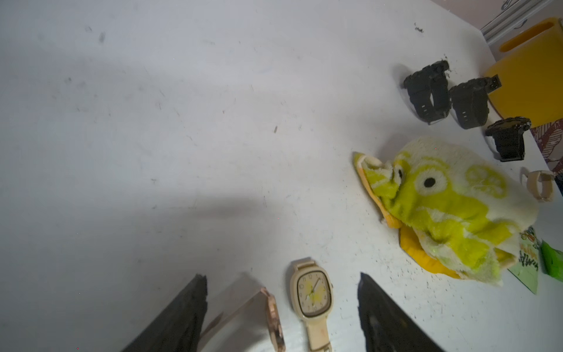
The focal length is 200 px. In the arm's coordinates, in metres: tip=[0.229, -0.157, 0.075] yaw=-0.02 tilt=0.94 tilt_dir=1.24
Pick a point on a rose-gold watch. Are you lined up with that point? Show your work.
Rose-gold watch: pixel (272, 320)
Going straight down, the gripper lands at: (248, 277)
Offset right in the picture ≈ 0.008 m
Offset up in the picture ≈ -0.021 m
Picture right, in the arm's axes = (cos(yaw), sin(yaw)) = (cos(-0.02), sin(-0.02)) = (1.000, -0.020)
Picture up, in the arm's axes = (-sin(yaw), cos(yaw)) = (0.020, 1.000)
Move = offset right * picture right + offset up * picture up = 0.008 * (1.000, -0.020) + (-0.021) * (0.020, 1.000) = (0.008, -0.021) m
Goal = tip + move = (0.229, -0.157) + (0.008, -0.021) = (0.237, -0.178) m
Distance to move = sqrt(0.008^2 + (-0.021)^2) = 0.022 m
Lined up (within 0.02 m)? 0.022 >= 0.02, so no
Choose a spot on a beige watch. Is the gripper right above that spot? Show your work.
Beige watch: pixel (311, 297)
Going straight down, the gripper lands at: (248, 277)
Offset right in the picture ≈ 0.048 m
Offset up in the picture ≈ -0.014 m
Picture right, in the arm's axes = (cos(yaw), sin(yaw)) = (cos(-0.02), sin(-0.02)) = (1.000, -0.020)
Picture up, in the arm's axes = (-sin(yaw), cos(yaw)) = (0.020, 1.000)
Move = offset right * picture right + offset up * picture up = 0.048 * (1.000, -0.020) + (-0.014) * (0.020, 1.000) = (0.048, -0.015) m
Goal = tip + move = (0.229, -0.157) + (0.048, -0.015) = (0.277, -0.172) m
Distance to move = sqrt(0.048^2 + (-0.015)^2) = 0.050 m
Lined up (within 0.02 m)? 0.050 >= 0.02, so no
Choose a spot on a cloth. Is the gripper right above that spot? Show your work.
Cloth: pixel (450, 219)
Going straight down, the gripper lands at: (248, 277)
Offset right in the picture ≈ 0.151 m
Offset up in the picture ≈ 0.039 m
Picture right, in the arm's axes = (cos(yaw), sin(yaw)) = (cos(-0.02), sin(-0.02)) = (1.000, -0.020)
Picture up, in the arm's axes = (-sin(yaw), cos(yaw)) = (0.020, 1.000)
Move = offset right * picture right + offset up * picture up = 0.151 * (1.000, -0.020) + 0.039 * (0.020, 1.000) = (0.152, 0.036) m
Goal = tip + move = (0.229, -0.157) + (0.152, 0.036) = (0.381, -0.121) m
Distance to move = sqrt(0.152^2 + 0.036^2) = 0.156 m
Lined up (within 0.02 m)? 0.156 >= 0.02, so no
